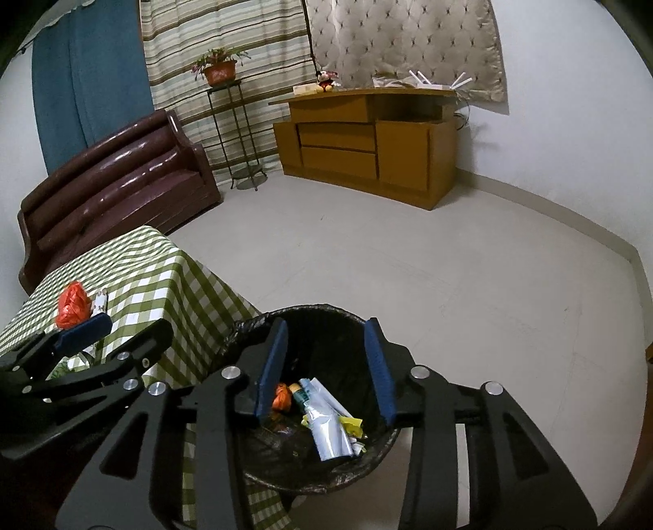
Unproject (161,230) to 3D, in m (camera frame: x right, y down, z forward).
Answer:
(-1.229, -0.242, 1.568)

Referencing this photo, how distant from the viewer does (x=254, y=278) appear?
1123 mm

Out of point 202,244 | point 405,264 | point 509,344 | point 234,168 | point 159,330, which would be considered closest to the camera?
point 159,330

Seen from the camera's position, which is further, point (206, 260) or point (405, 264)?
point (206, 260)

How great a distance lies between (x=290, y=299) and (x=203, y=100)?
205.7 centimetres

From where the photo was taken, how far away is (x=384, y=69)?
1.336 meters

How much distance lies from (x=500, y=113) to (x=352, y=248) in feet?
4.102

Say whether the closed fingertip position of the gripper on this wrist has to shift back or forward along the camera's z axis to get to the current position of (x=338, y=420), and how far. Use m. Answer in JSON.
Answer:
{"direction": "forward", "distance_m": 0.123}

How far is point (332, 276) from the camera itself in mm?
1056

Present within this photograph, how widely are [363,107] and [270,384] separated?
1401 millimetres

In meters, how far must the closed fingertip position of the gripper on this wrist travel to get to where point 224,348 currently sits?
0.199

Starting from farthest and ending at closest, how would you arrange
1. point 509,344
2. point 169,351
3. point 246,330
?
1. point 509,344
2. point 246,330
3. point 169,351

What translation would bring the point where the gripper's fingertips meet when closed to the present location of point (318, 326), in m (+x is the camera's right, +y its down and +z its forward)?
(-0.013, 0.042, 0.176)

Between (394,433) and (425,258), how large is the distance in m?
0.958

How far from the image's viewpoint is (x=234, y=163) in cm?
203.4

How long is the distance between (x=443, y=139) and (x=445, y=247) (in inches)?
24.20

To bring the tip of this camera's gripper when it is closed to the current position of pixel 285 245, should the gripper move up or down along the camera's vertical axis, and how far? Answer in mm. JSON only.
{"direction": "up", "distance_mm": 126}

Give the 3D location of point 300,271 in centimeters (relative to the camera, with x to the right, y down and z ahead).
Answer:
(-11.9, 3.6, 111.3)

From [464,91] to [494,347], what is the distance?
56.17 inches

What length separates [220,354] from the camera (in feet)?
0.869

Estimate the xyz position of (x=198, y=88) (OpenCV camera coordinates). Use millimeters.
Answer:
(-1175, -1596, 1665)

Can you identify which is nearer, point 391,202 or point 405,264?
point 405,264

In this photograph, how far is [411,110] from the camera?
1335 mm

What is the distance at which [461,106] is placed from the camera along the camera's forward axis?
3.868ft

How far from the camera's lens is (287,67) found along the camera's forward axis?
1.729 meters

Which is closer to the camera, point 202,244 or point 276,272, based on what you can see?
point 276,272

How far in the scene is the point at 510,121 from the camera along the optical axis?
102.5cm
